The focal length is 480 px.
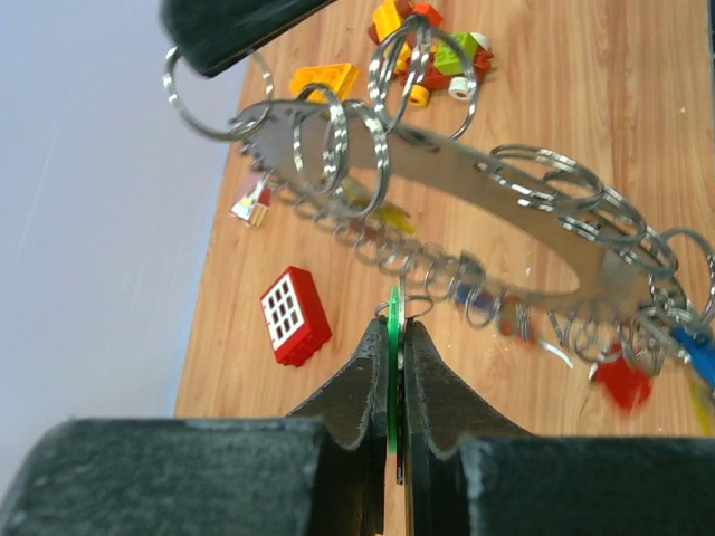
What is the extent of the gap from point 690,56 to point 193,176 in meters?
0.701

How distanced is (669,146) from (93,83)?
2.427 ft

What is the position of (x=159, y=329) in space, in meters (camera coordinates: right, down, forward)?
(-0.298, 0.094, 0.759)

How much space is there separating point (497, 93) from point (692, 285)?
0.843 feet

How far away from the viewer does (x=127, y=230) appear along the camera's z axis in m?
0.739

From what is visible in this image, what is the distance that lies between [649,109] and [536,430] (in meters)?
0.260

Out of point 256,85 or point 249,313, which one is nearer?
point 249,313

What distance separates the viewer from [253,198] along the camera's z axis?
703 millimetres

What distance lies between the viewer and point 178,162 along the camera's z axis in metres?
0.799

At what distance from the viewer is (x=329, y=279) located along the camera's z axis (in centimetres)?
56.9

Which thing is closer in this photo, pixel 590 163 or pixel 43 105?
pixel 590 163

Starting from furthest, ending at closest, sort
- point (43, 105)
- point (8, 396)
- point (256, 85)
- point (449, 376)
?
1. point (256, 85)
2. point (43, 105)
3. point (8, 396)
4. point (449, 376)

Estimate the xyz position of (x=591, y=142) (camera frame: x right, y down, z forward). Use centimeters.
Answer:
(19.1, -10.3, 37.8)

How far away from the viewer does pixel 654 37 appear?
362 millimetres

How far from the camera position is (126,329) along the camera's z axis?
72.9 centimetres

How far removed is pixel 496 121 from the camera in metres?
0.453

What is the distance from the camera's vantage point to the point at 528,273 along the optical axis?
0.387m
